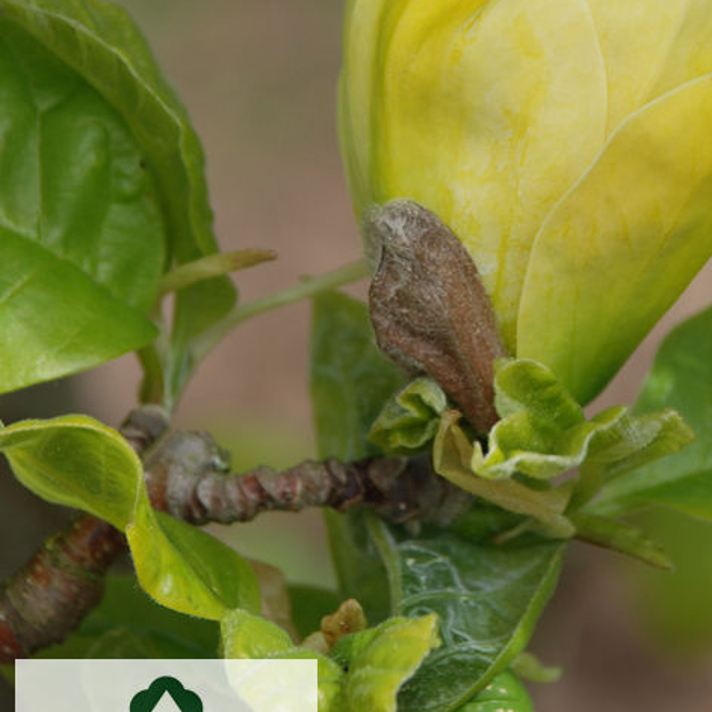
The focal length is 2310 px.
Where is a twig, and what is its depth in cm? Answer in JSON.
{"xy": [294, 489], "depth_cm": 30.4}
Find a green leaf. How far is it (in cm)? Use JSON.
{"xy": [346, 431], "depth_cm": 32.8}
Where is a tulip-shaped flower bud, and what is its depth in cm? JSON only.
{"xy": [558, 80], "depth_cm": 28.3}
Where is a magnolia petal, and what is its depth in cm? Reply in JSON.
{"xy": [470, 83], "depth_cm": 28.7}
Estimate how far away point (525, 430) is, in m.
0.285
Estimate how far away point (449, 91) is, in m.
0.288
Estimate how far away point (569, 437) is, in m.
0.288
